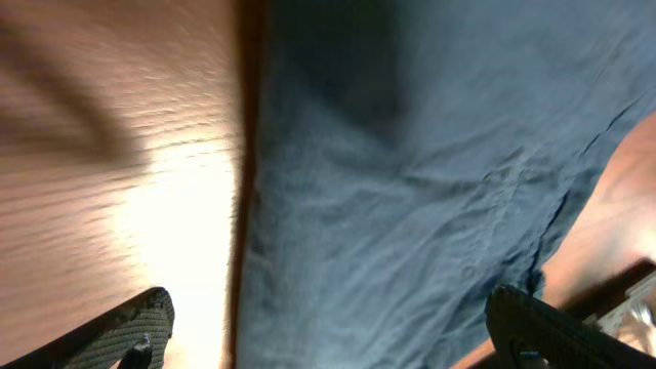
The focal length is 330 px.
[INFO] the pale grey garment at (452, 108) along-axis offset from the jaw tips: 98 millimeters
[INFO] the pale grey garment L/R of the gripper: right
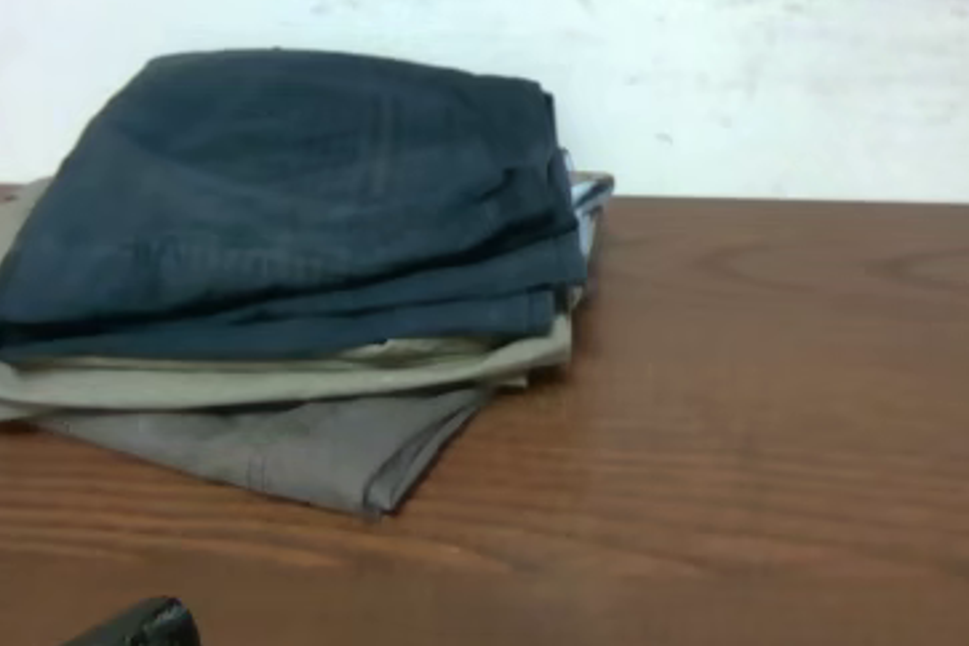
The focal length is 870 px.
[INFO] the pale grey garment at (337, 455) along-axis offset from the jaw tips: 212 millimeters
[INFO] the pale grey garment at (337, 455) L/R of the gripper: left
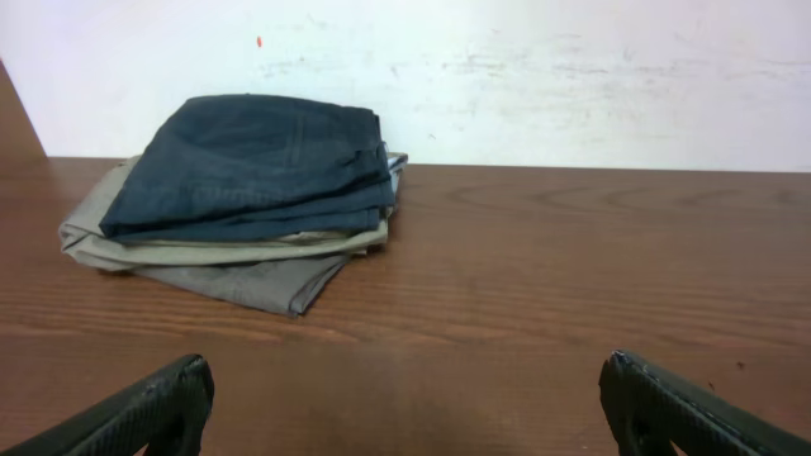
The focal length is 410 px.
[INFO] the pale grey garment at (276, 286) along-axis offset from the jaw tips: 212 millimeters
[INFO] the pale grey garment at (276, 286) L/R of the gripper: left
